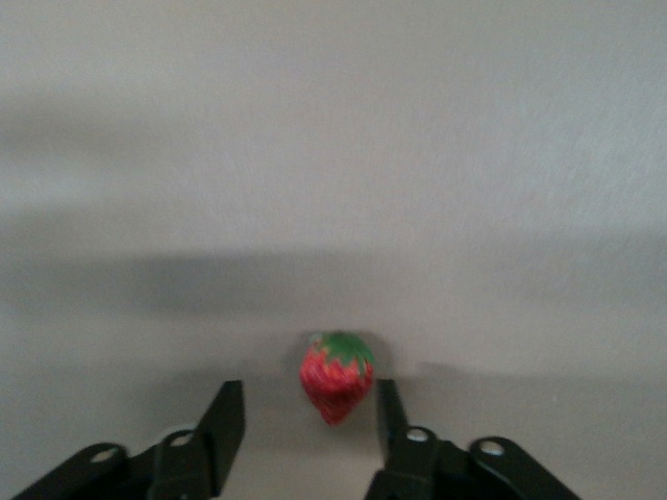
Depth of pixel 374,110 from the viewer? A rough figure will do.
Answer: 17 cm
Would you say pixel 78,43 or pixel 461,218 is farther from the camera?
Answer: pixel 78,43
Find the distance between pixel 317,126 and the camera. A rough figure will do.
Answer: 18 cm
Depth of pixel 547,263 from the viewer? A rough figure will do.
Answer: 17 cm
